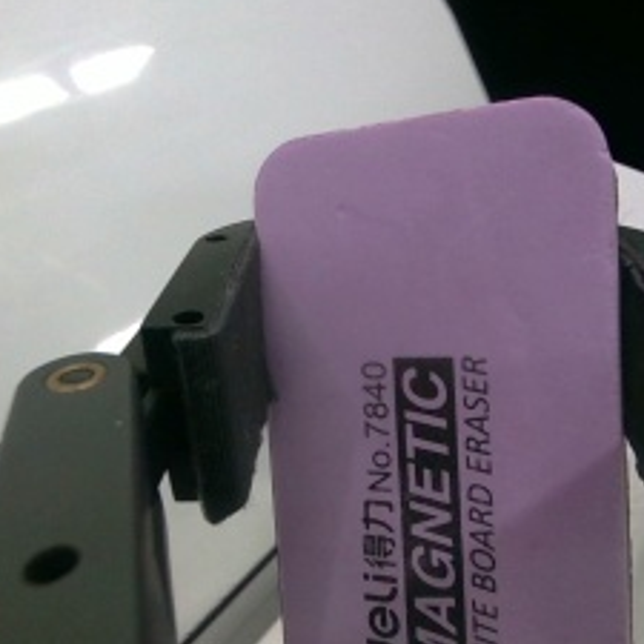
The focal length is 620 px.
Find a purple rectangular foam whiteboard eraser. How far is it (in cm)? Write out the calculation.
Location: (439, 304)
Edges: (279, 396), (617, 383)
Size in the image = sqrt((617 - 279)^2 + (396 - 383)^2) = 338 px
Actual size ≈ 5.3 cm
Distance from the camera = focal length * actual size / size in the image = 620 * 5.3 / 338 = 9.7 cm
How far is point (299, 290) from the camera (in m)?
0.101
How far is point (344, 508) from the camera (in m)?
0.101
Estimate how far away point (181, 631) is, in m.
0.174
